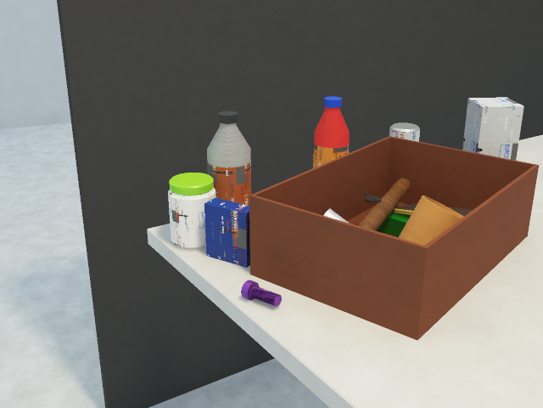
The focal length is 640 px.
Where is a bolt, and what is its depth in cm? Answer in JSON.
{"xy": [259, 293], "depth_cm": 81.8}
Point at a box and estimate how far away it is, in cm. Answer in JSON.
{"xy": [227, 231], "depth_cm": 91.8}
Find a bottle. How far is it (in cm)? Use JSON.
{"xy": [230, 161], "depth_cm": 98.3}
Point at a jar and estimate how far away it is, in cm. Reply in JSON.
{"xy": [189, 208], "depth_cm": 94.6}
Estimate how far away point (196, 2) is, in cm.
131.7
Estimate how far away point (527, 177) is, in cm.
94.5
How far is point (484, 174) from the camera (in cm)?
103.3
